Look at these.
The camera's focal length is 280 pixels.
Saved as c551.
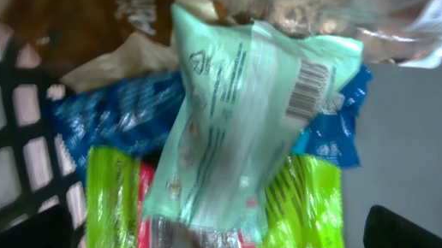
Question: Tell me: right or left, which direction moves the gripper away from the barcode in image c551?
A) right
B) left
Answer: B

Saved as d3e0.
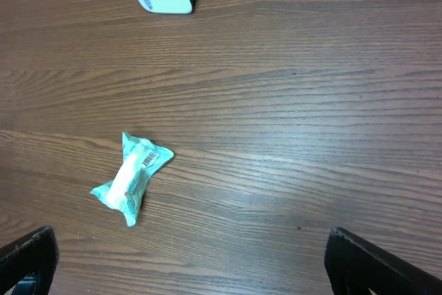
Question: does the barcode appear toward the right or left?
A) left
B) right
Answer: A

